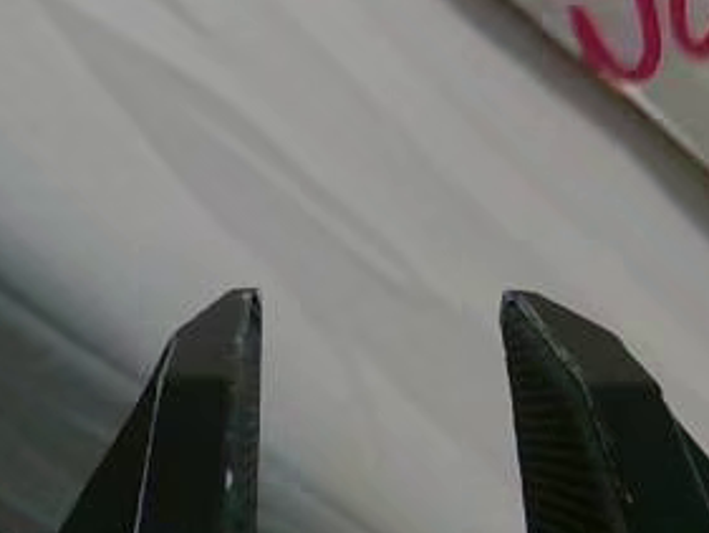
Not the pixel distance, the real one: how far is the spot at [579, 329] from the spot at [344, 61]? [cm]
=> 10.9 cm
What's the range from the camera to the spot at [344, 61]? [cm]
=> 19.6 cm
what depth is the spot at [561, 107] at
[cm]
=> 20.5 cm
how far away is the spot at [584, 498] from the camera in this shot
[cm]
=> 8.5 cm
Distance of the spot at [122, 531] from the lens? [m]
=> 0.076 m
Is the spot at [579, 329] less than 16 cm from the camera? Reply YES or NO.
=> YES
